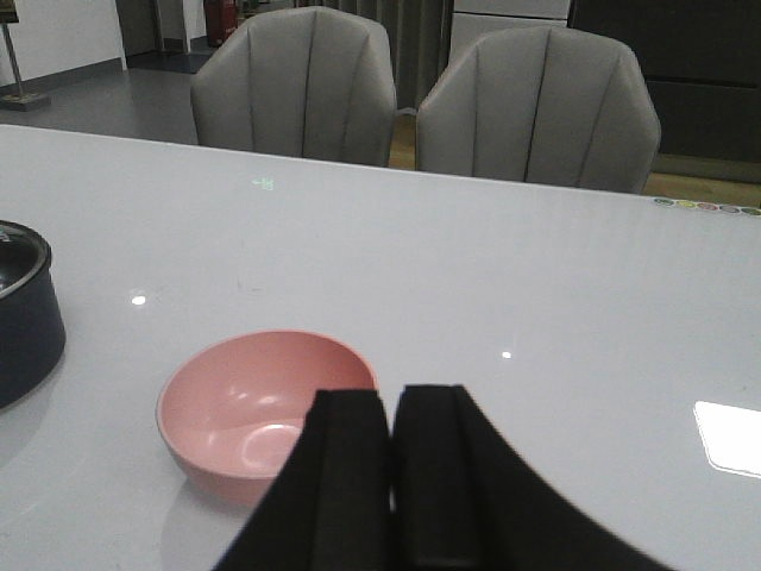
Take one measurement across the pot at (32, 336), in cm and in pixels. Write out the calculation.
Actual size ≈ 12.5 cm
Edge pixels: (32, 230), (32, 388)
Size in pixels = 388 − 230 = 158 px
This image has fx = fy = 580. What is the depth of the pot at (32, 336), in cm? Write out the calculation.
Distance from the camera = focal length × actual size / size in pixels = 580 × 12.5 / 158 = 45.9 cm
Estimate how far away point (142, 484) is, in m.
0.37
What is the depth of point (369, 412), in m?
0.10
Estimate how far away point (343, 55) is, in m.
1.33
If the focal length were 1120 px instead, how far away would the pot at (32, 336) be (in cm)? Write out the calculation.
Distance from the camera = focal length × actual size / size in pixels = 1120 × 12.5 / 158 = 88.6 cm
